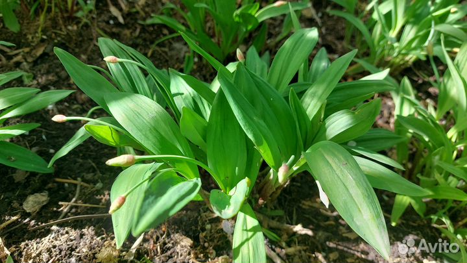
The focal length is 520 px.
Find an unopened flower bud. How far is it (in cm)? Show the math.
Pixel: (122, 161)
Edges: (106, 163), (135, 160)
Apparent size = sqrt((135 - 106)^2 + (163 - 160)^2) = 29 px
True size ≈ 2.9 cm
Distance = focal length * true size / apparent size = 520 * 2.9 / 29 = 52.0 cm
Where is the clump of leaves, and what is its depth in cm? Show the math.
Pixel: (239, 137)
Edges: (60, 119), (429, 192)
Apparent size = sqrt((429 - 60)^2 + (192 - 119)^2) = 376 px
True size ≈ 46.2 cm
Distance = focal length * true size / apparent size = 520 * 46.2 / 376 = 63.9 cm
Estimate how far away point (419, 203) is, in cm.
78.9
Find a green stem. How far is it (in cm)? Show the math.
Pixel: (180, 158)
Edges: (135, 155), (223, 184)
Apparent size = sqrt((223 - 135)^2 + (184 - 155)^2) = 93 px
True size ≈ 10.0 cm
Distance = focal length * true size / apparent size = 520 * 10.0 / 93 = 55.9 cm
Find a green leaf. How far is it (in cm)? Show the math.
Pixel: (349, 193)
Edges: (317, 143), (388, 258)
Apparent size = sqrt((388 - 317)^2 + (258 - 143)^2) = 135 px
True size ≈ 14.1 cm
Distance = focal length * true size / apparent size = 520 * 14.1 / 135 = 54.3 cm
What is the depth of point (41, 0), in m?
0.89
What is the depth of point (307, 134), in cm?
66.8
